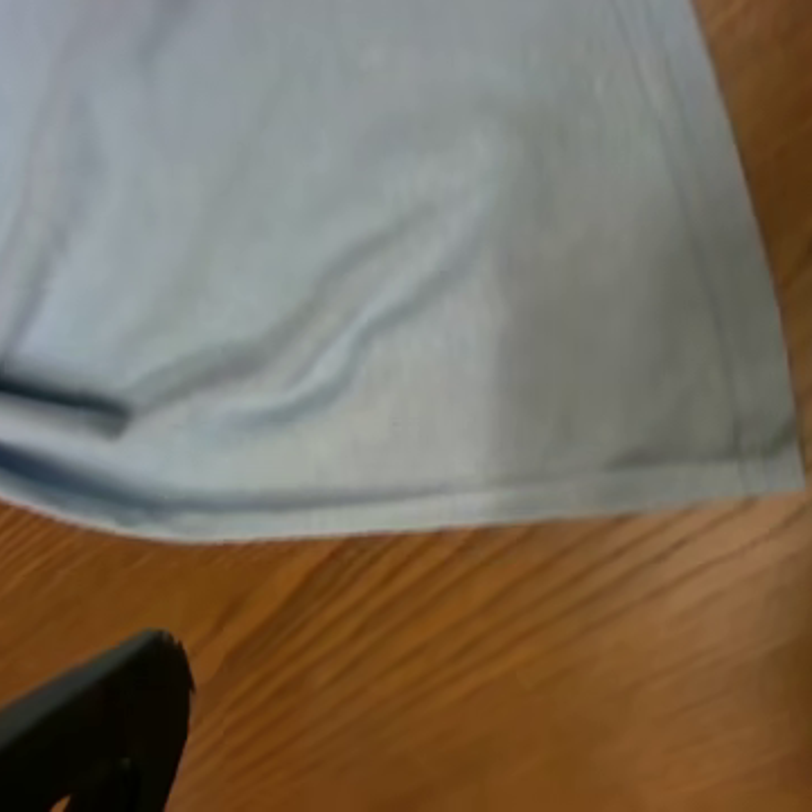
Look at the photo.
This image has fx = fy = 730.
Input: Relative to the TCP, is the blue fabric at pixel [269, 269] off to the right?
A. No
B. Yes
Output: A
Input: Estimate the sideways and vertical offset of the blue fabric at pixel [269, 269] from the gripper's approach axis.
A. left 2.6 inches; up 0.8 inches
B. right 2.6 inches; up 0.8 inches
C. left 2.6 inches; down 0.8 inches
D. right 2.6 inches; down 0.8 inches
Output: A
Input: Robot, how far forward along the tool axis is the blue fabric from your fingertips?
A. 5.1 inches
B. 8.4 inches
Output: A
